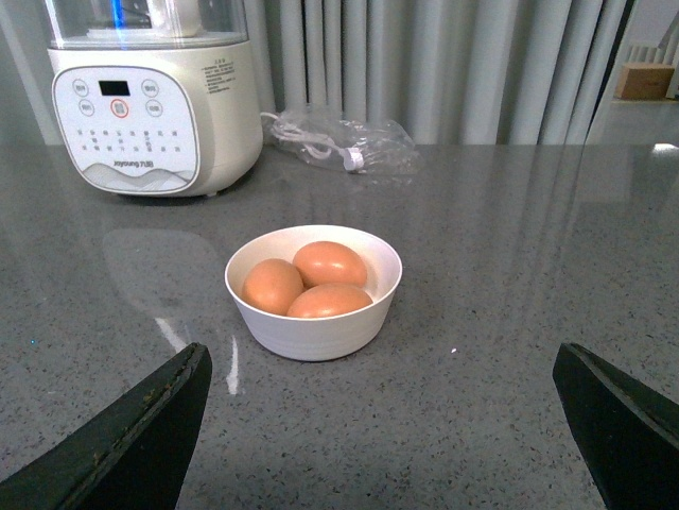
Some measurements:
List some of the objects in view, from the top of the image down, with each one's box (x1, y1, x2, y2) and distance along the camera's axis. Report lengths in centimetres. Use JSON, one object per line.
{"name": "white kitchen appliance", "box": [45, 0, 263, 197], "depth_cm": 41.6}
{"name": "gray curtain", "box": [0, 0, 626, 144], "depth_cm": 68.7}
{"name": "clear plastic bag", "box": [262, 104, 421, 174], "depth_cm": 63.0}
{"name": "white power cord", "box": [260, 112, 364, 171], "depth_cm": 62.3}
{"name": "white bowl", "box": [225, 225, 402, 361], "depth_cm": 25.4}
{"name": "brown egg", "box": [293, 241, 367, 287], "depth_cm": 30.5}
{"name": "brown egg", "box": [241, 258, 303, 316], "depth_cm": 27.9}
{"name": "brown egg", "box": [288, 284, 372, 319], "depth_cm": 25.9}

